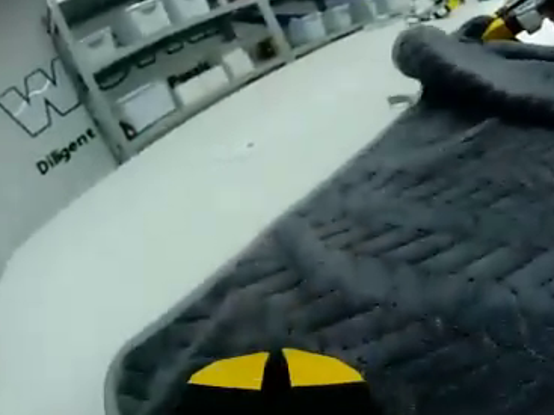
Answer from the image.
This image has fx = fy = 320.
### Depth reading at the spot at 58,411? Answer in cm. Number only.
15

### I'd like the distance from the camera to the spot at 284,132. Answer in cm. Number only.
40

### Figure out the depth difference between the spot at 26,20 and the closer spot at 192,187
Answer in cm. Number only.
123

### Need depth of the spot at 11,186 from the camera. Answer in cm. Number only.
175

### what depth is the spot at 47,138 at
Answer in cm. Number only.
191

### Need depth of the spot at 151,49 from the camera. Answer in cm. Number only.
232

